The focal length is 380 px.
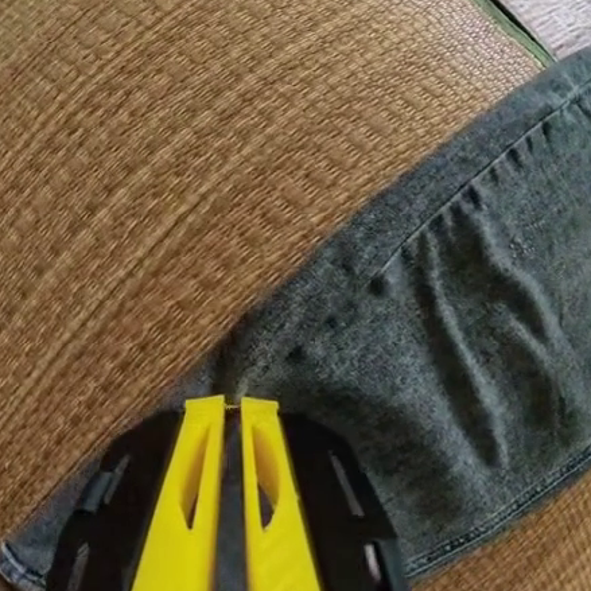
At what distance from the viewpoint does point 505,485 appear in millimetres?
302

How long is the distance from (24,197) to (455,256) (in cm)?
34.5

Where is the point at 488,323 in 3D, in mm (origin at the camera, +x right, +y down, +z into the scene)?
(164, 16, 309)

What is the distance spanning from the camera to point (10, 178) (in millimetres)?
251

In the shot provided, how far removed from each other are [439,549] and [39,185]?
0.468 metres

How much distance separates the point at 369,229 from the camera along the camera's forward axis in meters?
0.297

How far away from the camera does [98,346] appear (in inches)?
10.31

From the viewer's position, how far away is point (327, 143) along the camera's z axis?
0.961ft

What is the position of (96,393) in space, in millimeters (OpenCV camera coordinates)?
(-153, 70, 260)

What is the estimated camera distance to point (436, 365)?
300 millimetres

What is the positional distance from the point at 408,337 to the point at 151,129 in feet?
0.828

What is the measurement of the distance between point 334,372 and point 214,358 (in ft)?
0.297

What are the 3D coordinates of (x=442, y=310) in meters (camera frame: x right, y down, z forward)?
(0.119, 0.008, 0.303)

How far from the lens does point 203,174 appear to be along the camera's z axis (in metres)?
0.277

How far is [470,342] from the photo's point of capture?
1.003 ft

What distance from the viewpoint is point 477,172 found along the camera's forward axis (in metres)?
0.313

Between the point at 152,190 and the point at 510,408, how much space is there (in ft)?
1.131

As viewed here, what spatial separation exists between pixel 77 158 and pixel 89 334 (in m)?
0.139
